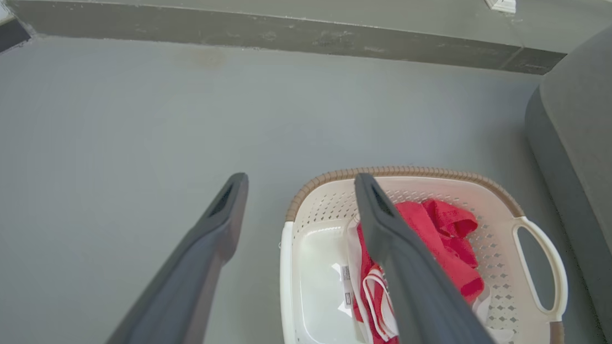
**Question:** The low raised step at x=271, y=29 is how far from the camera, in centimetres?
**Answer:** 51.0

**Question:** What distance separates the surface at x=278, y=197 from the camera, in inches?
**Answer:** 17.0

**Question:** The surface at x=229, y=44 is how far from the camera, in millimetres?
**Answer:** 529

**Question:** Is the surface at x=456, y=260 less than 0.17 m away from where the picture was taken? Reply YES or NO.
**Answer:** NO

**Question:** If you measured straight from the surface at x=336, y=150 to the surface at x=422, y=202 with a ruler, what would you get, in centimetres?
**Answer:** 17.0

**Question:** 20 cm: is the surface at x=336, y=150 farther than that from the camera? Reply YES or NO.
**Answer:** YES

